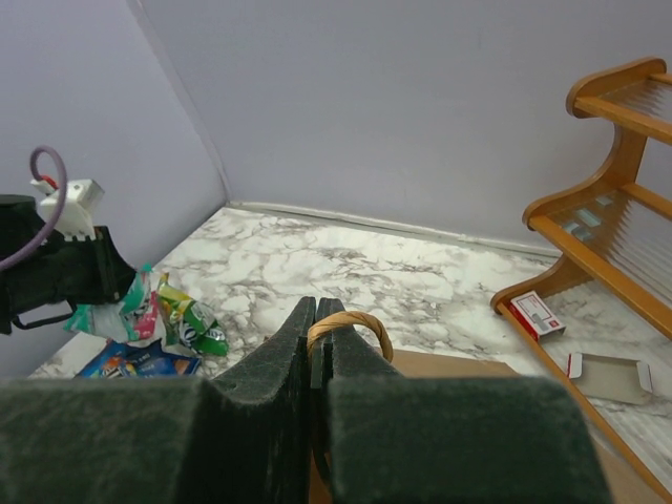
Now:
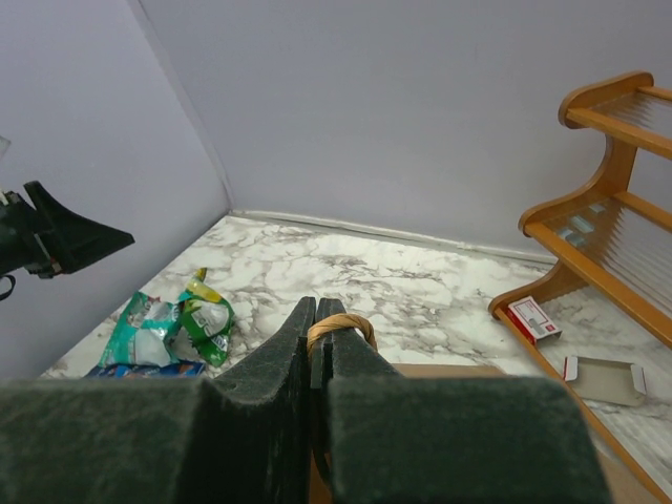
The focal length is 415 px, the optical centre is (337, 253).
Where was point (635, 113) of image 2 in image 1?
[647, 102]
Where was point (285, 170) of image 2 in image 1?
[282, 161]
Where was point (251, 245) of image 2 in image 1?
[248, 237]
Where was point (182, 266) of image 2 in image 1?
[178, 259]
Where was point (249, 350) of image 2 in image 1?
[246, 345]
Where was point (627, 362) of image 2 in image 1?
[633, 359]
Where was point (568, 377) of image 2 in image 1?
[572, 374]
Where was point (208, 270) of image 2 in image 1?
[205, 263]
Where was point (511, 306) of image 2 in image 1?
[514, 300]
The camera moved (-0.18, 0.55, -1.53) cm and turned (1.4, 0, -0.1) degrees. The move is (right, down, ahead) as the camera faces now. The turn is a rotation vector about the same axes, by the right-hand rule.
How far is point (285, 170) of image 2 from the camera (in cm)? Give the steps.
In image 1: (282, 161)
Lens distortion: small
Corrected for the turn = (282, 161) rotated by (-1.4, 0, 0.1) degrees = (282, 171)
Shift in x = 282 - 285 = -3 px, too small to triangulate
Depth by eye ≈ 88.6 cm
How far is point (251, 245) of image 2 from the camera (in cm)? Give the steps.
In image 1: (248, 237)
Lens distortion: small
Corrected for the turn = (248, 237) rotated by (-1.4, 0, 0.1) degrees = (248, 247)
Shift in x = 248 - 251 = -3 px, too small to triangulate
Depth by eye ≈ 89.9 cm
